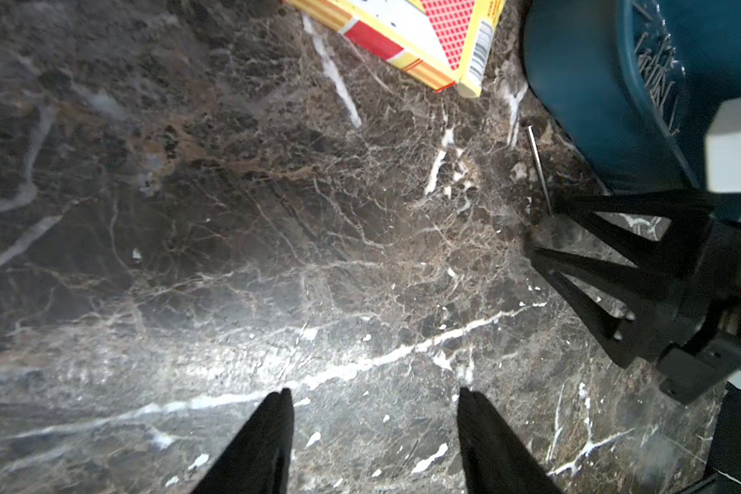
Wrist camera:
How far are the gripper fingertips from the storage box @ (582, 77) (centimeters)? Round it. 19 centimeters
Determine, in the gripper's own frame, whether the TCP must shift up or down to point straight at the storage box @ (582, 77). up
